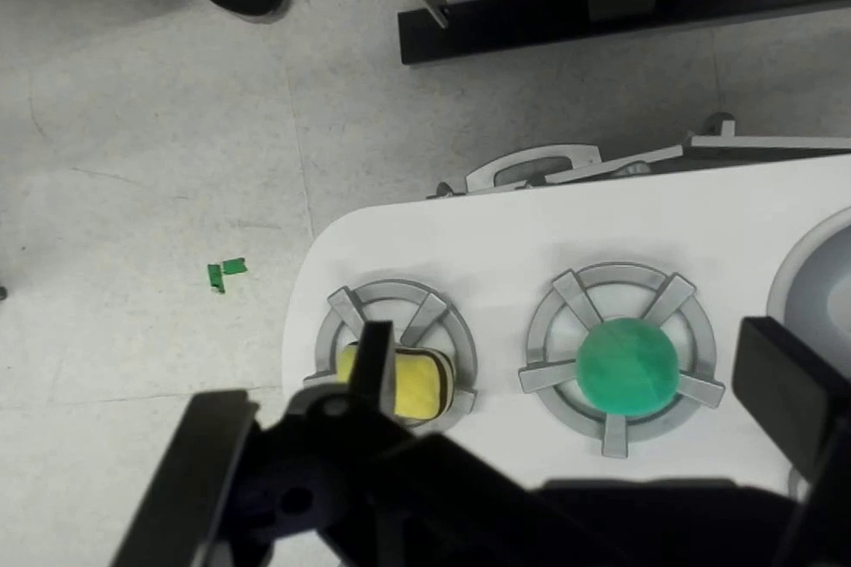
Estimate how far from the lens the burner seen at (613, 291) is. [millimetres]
474 mm
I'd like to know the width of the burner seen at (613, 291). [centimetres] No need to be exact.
14 cm
